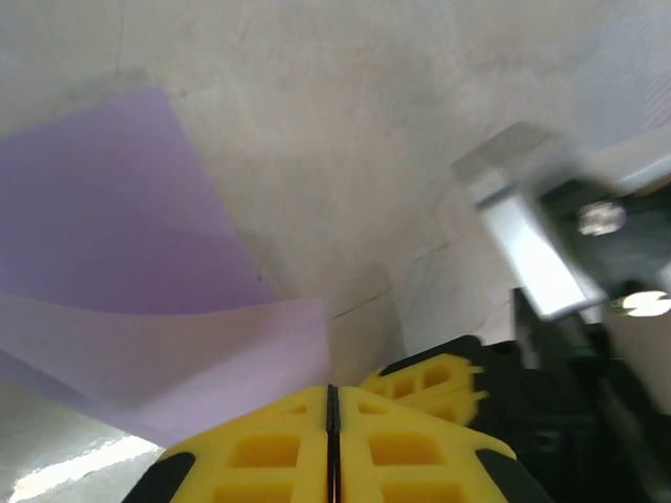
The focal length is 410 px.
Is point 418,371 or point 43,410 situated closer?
point 43,410

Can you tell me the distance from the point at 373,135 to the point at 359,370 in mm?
88

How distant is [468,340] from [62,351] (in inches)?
4.66

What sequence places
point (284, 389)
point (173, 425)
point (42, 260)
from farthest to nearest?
1. point (284, 389)
2. point (173, 425)
3. point (42, 260)

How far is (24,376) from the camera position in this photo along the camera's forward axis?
9.1 centimetres

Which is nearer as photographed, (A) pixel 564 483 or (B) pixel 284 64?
(A) pixel 564 483

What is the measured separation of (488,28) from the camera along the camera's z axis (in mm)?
189

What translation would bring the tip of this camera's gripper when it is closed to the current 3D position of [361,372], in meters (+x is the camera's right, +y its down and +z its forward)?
(0.011, 0.011, 0.065)

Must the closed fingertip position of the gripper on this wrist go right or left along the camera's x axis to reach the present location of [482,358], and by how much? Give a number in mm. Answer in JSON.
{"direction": "right", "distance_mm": 47}

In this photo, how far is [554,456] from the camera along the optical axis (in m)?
0.098

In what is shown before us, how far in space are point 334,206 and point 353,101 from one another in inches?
1.48

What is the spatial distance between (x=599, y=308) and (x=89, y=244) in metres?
0.114

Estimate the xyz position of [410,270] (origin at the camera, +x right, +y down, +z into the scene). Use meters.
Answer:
(0.033, 0.007, 0.170)

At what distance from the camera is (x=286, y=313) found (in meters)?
0.134

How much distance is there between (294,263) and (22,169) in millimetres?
75

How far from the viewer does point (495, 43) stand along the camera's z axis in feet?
0.635

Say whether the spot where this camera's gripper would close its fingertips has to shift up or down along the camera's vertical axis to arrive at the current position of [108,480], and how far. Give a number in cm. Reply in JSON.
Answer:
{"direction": "down", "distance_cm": 2.3}

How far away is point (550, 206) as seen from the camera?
3.18 inches

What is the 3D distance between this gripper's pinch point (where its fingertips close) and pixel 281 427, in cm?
2.4

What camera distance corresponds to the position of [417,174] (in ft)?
0.550

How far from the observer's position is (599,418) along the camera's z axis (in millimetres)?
104

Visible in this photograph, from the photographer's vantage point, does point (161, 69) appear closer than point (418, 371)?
Yes

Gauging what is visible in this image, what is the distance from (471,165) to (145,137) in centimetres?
8.2

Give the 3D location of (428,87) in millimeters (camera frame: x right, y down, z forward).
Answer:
(40, -67, 166)

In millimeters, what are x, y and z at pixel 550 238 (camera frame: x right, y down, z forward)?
(45, -3, 83)

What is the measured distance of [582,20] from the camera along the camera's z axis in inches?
9.85

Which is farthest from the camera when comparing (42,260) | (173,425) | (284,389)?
(284,389)
